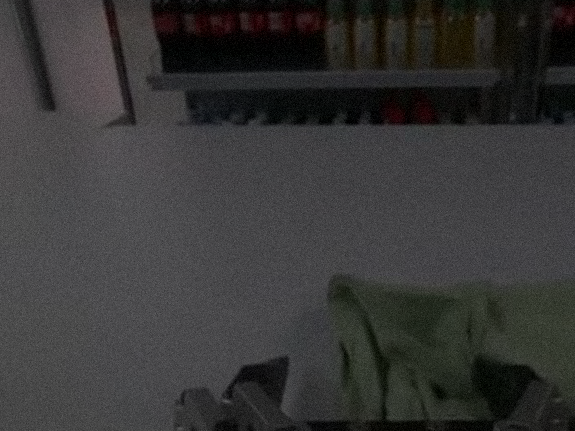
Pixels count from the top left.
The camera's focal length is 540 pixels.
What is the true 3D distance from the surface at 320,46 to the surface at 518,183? 1045 mm.
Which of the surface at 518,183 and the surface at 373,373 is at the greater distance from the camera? The surface at 518,183.
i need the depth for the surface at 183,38 1438 mm.
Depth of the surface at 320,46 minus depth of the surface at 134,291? 1068 mm.
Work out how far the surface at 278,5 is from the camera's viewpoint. 1362 mm.
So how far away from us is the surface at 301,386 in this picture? 259 mm.
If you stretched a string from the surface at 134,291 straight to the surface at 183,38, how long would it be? 1228 mm.
